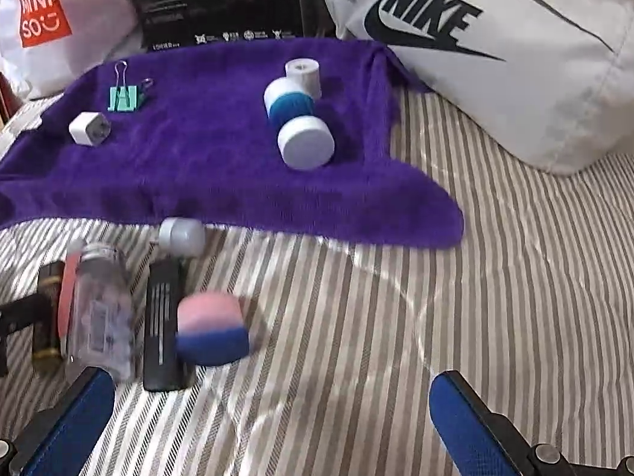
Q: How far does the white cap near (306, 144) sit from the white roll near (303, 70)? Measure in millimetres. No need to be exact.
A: ~95 millimetres
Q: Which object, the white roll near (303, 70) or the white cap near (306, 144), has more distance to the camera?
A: The white roll
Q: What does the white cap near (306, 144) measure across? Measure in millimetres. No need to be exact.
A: ~35 millimetres
